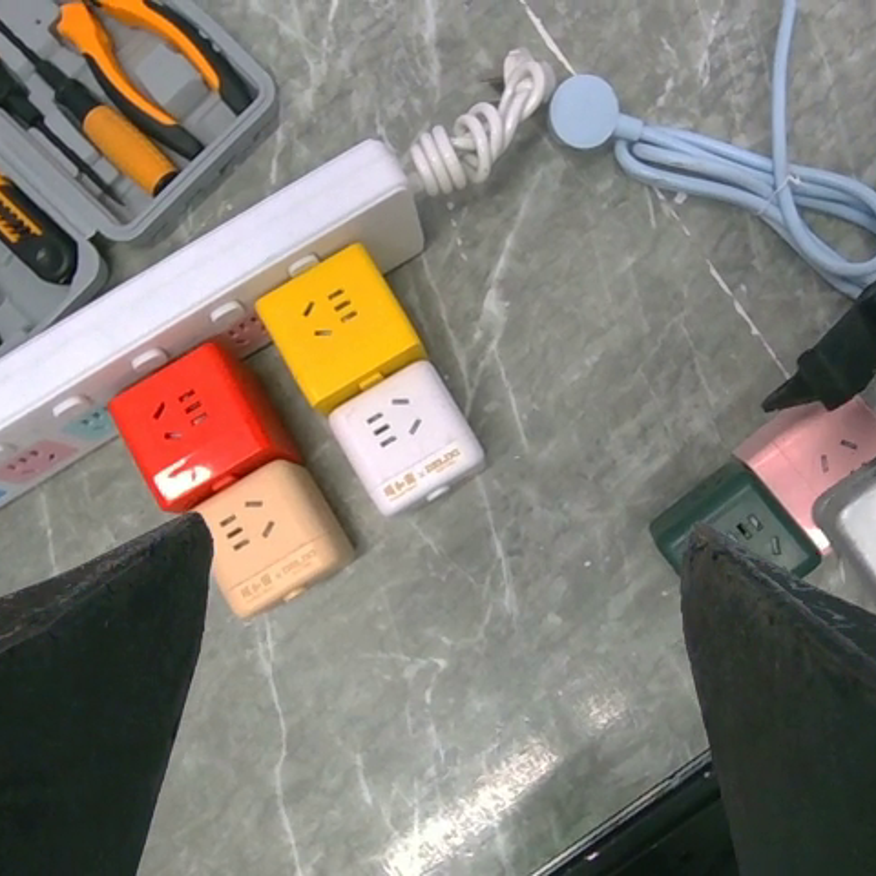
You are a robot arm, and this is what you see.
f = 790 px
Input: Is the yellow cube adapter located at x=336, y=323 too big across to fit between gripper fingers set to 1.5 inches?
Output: Yes
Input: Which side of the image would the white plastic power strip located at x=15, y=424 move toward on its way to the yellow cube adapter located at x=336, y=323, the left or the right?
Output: Right
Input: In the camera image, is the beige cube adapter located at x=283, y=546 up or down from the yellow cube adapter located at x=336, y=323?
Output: Down
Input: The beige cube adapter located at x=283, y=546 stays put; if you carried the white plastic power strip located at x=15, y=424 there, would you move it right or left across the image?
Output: Right
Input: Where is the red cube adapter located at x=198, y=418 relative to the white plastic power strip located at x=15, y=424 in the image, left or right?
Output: Right
